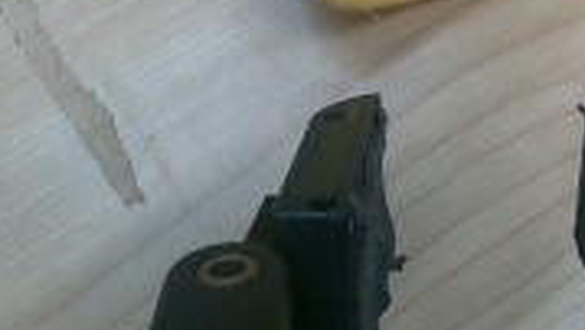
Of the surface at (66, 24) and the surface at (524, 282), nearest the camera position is the surface at (524, 282).
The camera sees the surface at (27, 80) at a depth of 19 cm.
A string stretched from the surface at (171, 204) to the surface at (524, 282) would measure 8 cm.
